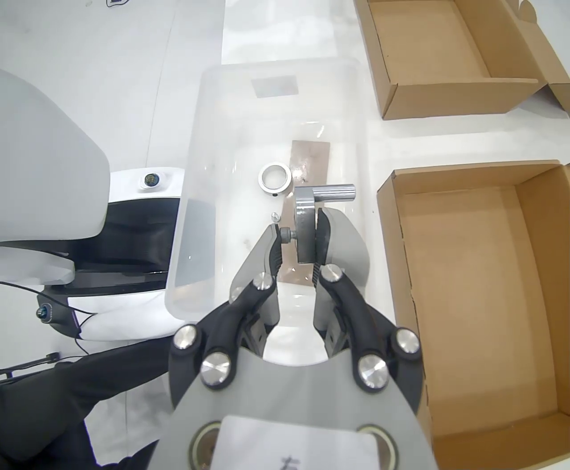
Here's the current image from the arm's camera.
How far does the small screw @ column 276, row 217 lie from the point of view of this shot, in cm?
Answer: 30.8
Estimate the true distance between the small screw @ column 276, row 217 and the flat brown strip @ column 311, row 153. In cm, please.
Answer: 11.6
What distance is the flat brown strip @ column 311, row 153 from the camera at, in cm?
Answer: 33.0
